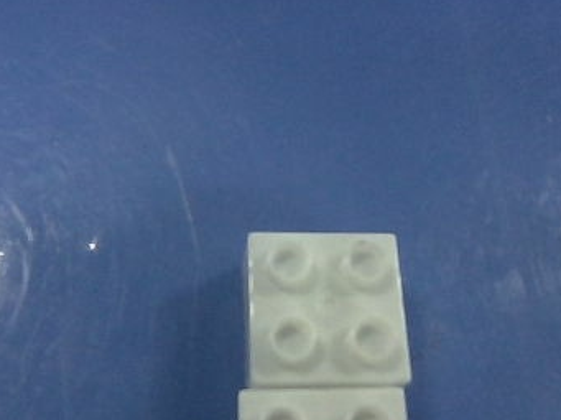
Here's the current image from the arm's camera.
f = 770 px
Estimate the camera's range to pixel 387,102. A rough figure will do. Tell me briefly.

8in.

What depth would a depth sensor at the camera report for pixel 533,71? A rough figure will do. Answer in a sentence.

Its depth is about 8in.

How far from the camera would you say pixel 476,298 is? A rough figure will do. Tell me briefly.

Roughly 7in from the viewpoint.

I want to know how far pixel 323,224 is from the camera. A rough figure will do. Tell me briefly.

Somewhere near 7in.

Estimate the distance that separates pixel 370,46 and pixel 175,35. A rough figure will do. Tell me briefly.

Around 2in.

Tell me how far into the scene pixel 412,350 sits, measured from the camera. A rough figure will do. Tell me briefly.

Looks like 7in.

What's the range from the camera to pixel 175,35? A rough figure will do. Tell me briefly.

About 8in from the camera.

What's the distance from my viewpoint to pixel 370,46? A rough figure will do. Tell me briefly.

About 8in from the camera.

